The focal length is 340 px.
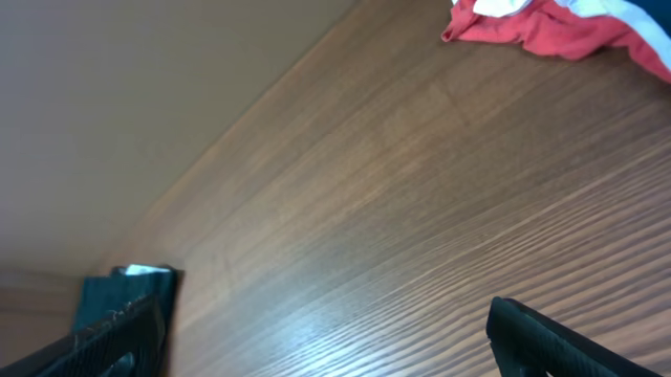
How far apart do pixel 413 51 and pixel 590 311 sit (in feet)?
1.260

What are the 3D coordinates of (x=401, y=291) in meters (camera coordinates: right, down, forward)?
(0.076, 0.115, 0.374)

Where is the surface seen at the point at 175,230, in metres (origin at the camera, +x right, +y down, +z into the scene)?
(-0.345, 0.096, 0.747)

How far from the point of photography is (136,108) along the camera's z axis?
653 mm

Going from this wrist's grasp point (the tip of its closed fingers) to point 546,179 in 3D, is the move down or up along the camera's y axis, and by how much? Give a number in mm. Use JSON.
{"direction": "up", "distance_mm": 43}

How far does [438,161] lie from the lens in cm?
40.5

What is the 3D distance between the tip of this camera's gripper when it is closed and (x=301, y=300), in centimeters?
38.2

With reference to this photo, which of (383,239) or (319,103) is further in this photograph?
(319,103)

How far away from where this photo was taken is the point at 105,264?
3.057ft

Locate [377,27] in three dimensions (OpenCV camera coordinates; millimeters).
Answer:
(76, -268, 567)

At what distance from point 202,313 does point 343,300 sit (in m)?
0.294

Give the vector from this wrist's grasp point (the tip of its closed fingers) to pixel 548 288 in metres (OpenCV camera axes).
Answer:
(0.188, 0.053, 0.197)

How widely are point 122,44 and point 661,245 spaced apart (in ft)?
2.390

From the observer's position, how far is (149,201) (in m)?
0.854

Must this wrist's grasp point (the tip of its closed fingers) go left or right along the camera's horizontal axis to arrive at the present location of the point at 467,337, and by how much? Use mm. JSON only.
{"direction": "right", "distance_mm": 127}

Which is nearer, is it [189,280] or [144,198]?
[189,280]

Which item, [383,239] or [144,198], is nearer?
[383,239]

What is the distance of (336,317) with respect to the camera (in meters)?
0.412

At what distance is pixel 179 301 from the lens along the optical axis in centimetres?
63.7

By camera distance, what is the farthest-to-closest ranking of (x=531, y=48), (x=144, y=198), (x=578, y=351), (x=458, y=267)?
1. (x=144, y=198)
2. (x=531, y=48)
3. (x=458, y=267)
4. (x=578, y=351)

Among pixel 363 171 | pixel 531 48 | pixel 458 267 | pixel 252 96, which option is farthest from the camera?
pixel 252 96

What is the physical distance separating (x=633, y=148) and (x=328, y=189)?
340 millimetres

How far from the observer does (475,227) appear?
1.148ft

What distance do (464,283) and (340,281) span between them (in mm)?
155

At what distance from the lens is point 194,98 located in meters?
0.674

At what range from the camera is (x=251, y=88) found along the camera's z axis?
0.696m

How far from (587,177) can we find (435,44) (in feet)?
0.886
